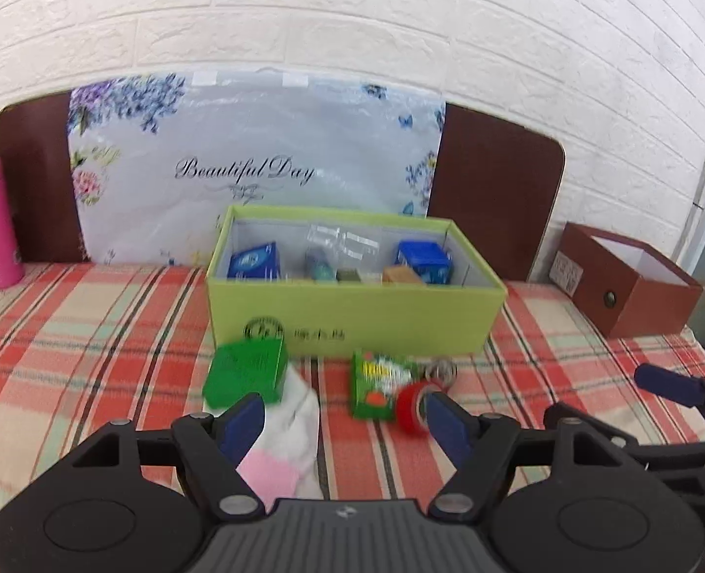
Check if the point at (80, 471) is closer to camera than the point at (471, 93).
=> yes
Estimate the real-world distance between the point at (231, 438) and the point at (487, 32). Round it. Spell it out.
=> fifty-two centimetres
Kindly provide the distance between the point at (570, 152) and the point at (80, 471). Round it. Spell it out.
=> sixty-four centimetres
